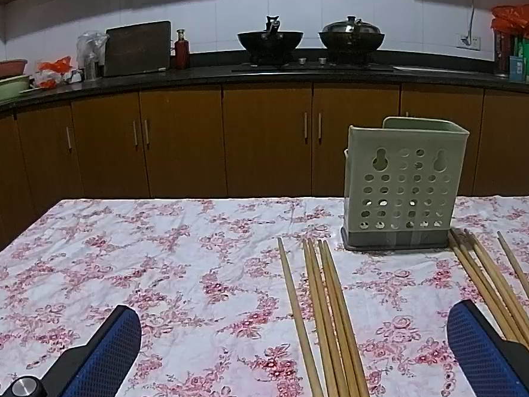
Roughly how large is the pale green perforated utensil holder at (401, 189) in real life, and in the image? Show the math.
Physical size ≈ 15.8 cm
Edges: (401, 250), (408, 117)
Size in the image = sqrt((408 - 401)^2 + (250 - 117)^2) = 133 px
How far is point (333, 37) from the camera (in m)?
1.614
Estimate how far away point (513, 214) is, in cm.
51.1
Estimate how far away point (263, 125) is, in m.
1.534
